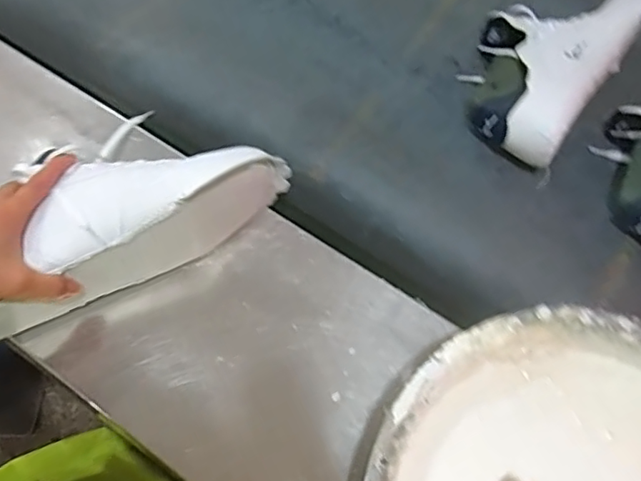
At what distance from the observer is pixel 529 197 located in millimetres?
640

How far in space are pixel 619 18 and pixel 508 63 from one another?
126mm

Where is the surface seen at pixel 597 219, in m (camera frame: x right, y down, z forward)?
(0.308, -0.025, 0.650)

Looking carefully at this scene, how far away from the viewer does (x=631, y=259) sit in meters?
0.618

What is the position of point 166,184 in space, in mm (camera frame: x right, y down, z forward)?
(-128, -47, 459)

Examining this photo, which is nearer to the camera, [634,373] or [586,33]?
[634,373]

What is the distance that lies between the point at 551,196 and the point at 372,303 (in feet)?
0.889

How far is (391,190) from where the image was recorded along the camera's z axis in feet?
2.060

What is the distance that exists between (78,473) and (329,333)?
0.288 metres

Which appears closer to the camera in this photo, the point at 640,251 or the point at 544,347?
the point at 544,347

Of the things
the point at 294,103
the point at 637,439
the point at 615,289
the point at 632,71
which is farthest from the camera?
the point at 632,71

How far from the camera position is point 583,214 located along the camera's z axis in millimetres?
653

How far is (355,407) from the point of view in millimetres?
491

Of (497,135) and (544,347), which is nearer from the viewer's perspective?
(544,347)

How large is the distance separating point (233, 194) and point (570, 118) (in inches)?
14.26

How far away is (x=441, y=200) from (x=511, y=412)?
25.5 cm

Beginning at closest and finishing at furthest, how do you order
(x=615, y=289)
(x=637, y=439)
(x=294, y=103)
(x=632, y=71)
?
(x=637, y=439) → (x=615, y=289) → (x=294, y=103) → (x=632, y=71)

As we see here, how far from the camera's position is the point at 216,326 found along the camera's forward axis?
514 mm

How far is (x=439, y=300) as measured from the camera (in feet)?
1.887

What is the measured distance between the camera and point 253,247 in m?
0.545

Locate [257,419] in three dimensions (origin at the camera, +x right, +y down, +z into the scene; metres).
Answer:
(-0.054, 0.152, 0.488)

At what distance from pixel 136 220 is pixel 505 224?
0.389 metres

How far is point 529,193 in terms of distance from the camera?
64.1 cm
